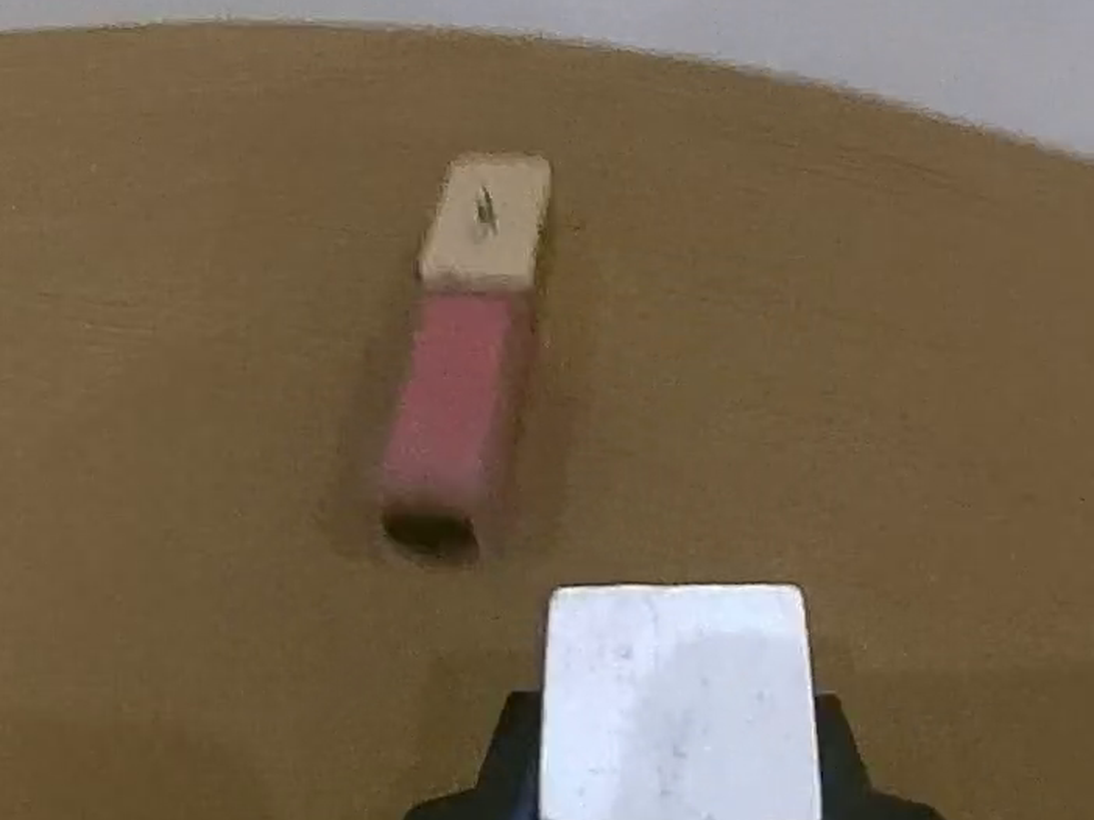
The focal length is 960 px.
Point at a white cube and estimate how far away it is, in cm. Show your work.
Position in the image: (680, 714)
Edge pixels: (541, 742), (817, 742)
Size in the image = 817 - 541 = 276 px
True size ≈ 2.9 cm
Depth = focal length · true size / size in the image = 960 · 2.9 / 276 = 10.1 cm
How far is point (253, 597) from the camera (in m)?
0.131
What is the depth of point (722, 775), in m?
0.094
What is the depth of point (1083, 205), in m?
0.202
